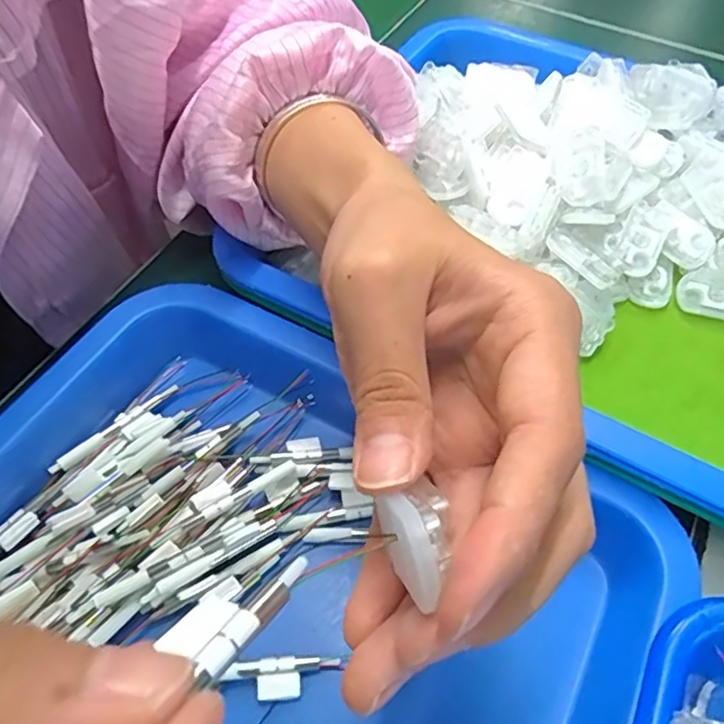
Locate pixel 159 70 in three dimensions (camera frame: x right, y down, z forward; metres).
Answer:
(-0.085, -0.124, 0.262)

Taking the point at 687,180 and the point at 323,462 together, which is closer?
the point at 323,462

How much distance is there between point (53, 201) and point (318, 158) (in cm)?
11.6

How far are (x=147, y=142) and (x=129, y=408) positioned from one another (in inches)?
4.79

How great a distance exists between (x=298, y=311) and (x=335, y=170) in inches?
2.90

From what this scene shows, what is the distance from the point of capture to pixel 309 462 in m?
0.26

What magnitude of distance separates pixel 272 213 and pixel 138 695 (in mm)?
222

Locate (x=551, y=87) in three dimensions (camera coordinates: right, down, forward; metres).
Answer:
(0.104, -0.151, 0.323)

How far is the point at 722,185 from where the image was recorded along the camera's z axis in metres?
0.30

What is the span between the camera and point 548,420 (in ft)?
0.40

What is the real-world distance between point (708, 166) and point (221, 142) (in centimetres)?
24.1

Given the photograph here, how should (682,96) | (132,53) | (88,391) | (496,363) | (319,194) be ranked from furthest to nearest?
(682,96), (88,391), (132,53), (319,194), (496,363)

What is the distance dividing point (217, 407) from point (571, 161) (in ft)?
0.67

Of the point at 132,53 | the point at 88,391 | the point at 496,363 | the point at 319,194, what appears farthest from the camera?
the point at 88,391

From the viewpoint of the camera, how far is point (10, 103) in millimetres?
226

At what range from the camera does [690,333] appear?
285mm

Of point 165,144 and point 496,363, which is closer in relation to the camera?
point 496,363

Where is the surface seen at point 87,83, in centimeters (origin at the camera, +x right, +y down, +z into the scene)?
(-12.4, -12.7, 28.3)

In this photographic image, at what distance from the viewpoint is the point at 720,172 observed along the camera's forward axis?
0.30 meters

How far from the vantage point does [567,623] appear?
22.7 cm

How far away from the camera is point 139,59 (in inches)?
10.02

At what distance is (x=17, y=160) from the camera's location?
23.4cm

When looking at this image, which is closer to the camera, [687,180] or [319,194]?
[319,194]
